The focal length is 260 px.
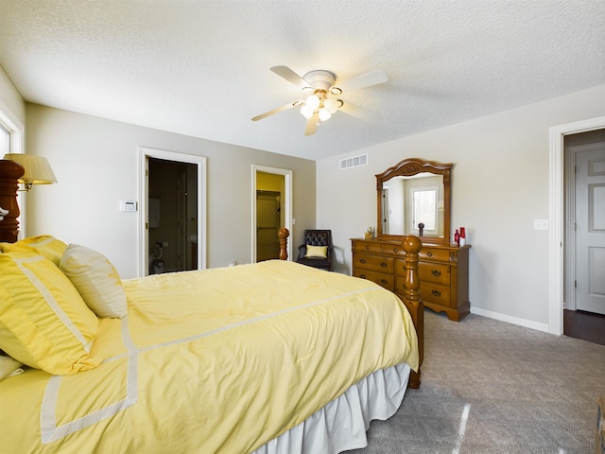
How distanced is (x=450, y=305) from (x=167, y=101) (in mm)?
3898

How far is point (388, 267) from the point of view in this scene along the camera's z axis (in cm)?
365

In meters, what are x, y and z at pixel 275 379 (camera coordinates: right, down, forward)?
(-0.11, 0.61, 1.01)

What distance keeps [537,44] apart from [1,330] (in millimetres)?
3172

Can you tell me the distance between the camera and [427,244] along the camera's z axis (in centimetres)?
335

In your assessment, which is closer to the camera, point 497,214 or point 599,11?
point 599,11

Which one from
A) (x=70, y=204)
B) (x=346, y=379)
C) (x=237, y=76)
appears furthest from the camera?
(x=70, y=204)

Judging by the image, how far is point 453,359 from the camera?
218 centimetres

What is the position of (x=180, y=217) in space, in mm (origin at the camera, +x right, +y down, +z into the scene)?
(-2548, -207, 5316)

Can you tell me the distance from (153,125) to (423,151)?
373 cm

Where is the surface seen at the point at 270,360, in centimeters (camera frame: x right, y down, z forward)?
(-13, 53, 101)

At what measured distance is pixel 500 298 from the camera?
304cm

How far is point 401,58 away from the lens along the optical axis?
1.97 metres

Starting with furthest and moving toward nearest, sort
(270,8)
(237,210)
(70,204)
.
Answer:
(237,210), (70,204), (270,8)

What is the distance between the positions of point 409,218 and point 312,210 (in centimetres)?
207

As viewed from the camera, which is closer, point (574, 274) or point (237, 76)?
point (237, 76)

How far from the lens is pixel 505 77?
2.23m

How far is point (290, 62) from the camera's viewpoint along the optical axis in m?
2.02

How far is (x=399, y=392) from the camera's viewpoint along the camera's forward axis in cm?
163

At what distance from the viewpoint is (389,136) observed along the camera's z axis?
385 centimetres

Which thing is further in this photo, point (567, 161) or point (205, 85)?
point (567, 161)

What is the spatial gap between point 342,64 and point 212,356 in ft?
7.19

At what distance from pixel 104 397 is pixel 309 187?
4766 mm
